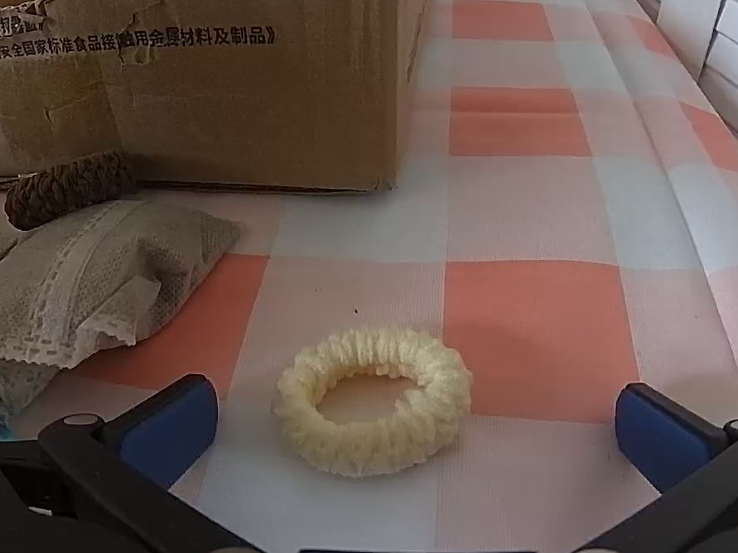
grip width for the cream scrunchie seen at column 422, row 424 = 45 millimetres.
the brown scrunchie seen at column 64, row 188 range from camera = 170 millimetres.
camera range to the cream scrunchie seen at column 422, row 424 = 134 millimetres.
